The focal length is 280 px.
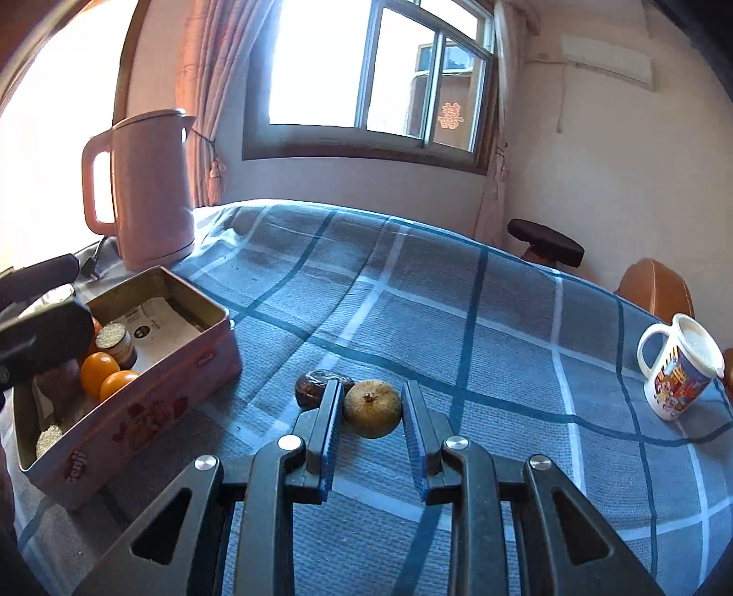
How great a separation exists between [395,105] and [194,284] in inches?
63.43

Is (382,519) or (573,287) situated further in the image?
(573,287)

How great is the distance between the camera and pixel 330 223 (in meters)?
0.364

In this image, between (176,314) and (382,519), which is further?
(176,314)

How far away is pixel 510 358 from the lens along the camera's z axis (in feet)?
0.803

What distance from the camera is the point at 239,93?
0.739 m

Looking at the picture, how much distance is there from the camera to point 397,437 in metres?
0.168

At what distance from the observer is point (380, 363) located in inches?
8.67

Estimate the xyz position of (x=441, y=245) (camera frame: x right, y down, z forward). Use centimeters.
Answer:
(8.8, -8.6, 32.9)

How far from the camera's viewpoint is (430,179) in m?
1.639

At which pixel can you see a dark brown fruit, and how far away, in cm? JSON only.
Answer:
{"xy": [314, 388], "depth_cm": 15.8}

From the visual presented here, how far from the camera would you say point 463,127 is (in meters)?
1.737

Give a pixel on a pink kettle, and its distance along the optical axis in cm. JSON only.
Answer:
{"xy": [146, 188], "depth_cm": 26.6}

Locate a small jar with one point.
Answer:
[117,344]

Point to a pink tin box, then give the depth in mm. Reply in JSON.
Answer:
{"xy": [137, 412], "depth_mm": 118}

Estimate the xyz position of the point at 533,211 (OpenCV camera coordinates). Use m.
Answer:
(1.405, -0.889, 1.991)

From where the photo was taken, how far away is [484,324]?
280mm

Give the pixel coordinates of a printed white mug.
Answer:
[677,372]

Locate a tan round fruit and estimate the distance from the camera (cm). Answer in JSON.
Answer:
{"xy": [372, 407], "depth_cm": 10.9}

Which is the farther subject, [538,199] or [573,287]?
[538,199]

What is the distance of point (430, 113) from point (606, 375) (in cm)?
179.1

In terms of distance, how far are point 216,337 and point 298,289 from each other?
0.145 metres

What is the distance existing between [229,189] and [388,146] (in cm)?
88.6
